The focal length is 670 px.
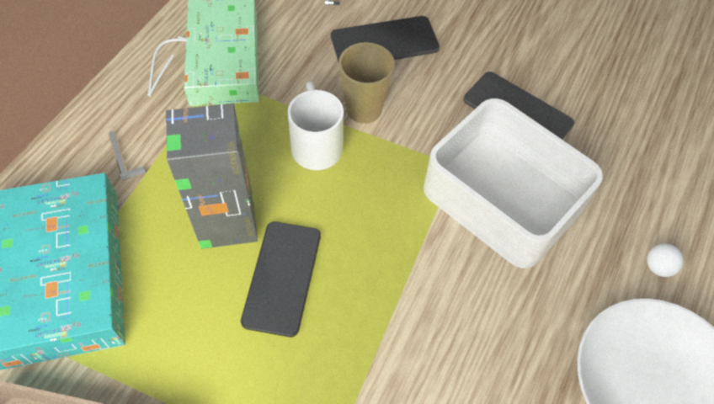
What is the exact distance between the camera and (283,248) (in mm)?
814

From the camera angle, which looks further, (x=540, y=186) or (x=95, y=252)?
(x=540, y=186)

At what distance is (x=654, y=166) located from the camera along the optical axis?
0.902 meters

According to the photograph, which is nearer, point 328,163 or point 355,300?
point 355,300

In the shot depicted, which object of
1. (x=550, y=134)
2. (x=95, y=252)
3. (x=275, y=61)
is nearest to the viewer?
(x=95, y=252)

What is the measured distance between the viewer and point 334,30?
1.003 meters

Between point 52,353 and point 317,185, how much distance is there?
1.200ft

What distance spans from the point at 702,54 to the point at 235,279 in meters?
0.765

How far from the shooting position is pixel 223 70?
916mm

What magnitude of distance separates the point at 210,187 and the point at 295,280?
0.529 ft

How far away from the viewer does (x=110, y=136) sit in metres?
0.892

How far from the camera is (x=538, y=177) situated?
2.900ft

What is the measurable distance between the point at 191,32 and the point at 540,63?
1.667 ft

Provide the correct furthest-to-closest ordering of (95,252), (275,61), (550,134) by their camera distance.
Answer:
(275,61) > (550,134) > (95,252)

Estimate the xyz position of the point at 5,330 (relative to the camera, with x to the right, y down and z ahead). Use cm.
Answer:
(-37.0, 13.5, 70.6)

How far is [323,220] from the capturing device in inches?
33.26

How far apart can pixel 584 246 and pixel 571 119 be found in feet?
0.636

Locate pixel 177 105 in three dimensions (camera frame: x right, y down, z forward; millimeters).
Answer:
(-250, -134, 933)

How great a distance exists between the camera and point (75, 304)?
723 mm

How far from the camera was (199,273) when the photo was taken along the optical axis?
2.635 feet

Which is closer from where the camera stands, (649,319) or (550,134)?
(649,319)

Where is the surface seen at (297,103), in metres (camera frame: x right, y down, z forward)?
(-0.076, -0.125, 0.853)

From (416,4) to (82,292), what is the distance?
64.8 cm
